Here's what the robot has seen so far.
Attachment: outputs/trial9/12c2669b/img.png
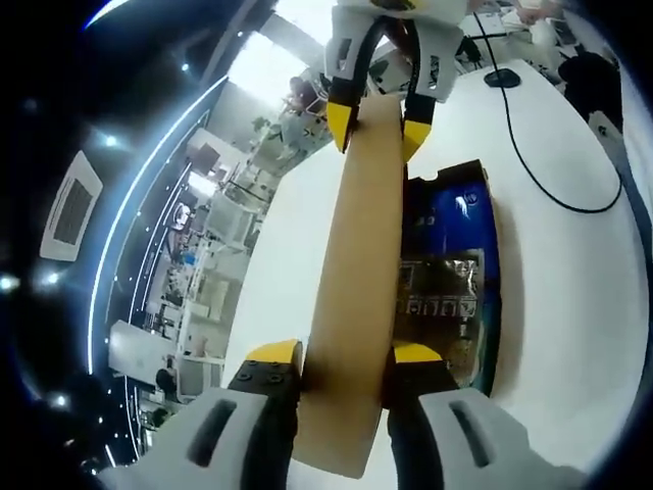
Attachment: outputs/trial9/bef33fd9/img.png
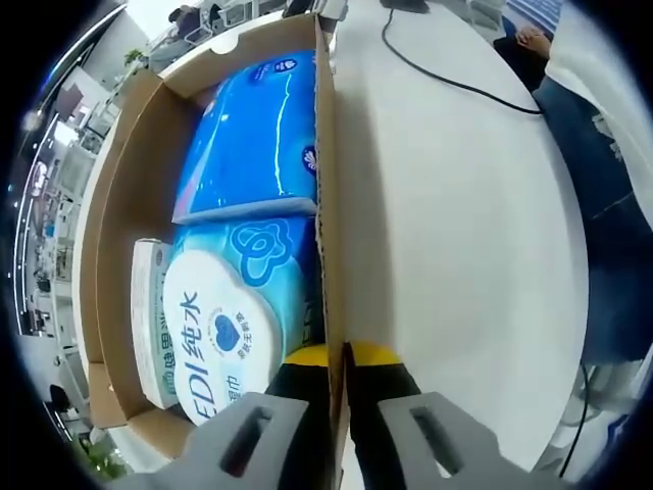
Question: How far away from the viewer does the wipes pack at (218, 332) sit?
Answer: 8.0 centimeters

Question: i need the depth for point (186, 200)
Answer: 10.4 centimeters

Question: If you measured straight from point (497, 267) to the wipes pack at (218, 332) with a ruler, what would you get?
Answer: 17.6 centimeters

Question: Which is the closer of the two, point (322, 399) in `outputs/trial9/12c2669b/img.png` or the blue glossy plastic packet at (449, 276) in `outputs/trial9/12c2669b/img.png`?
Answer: point (322, 399) in `outputs/trial9/12c2669b/img.png`

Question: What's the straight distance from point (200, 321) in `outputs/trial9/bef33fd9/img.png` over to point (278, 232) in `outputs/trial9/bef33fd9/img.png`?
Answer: 5.8 centimeters

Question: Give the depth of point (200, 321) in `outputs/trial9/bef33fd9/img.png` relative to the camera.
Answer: 8.2 centimeters

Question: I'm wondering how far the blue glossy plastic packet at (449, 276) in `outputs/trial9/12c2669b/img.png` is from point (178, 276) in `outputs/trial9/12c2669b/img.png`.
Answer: 597.9 centimeters

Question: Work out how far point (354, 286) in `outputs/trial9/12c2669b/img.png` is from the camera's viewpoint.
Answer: 10.8 centimeters

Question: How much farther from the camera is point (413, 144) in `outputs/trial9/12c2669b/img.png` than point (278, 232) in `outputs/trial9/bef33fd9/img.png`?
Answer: 5.0 centimeters

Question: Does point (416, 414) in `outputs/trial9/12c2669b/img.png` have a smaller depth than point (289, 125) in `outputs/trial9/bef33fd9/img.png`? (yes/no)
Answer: yes

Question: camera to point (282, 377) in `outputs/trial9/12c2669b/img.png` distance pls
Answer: 7.2 centimeters

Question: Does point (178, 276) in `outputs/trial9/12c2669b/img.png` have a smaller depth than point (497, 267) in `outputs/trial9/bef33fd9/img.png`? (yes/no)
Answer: no

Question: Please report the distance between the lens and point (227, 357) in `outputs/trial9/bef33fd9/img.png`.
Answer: 7.8 centimeters

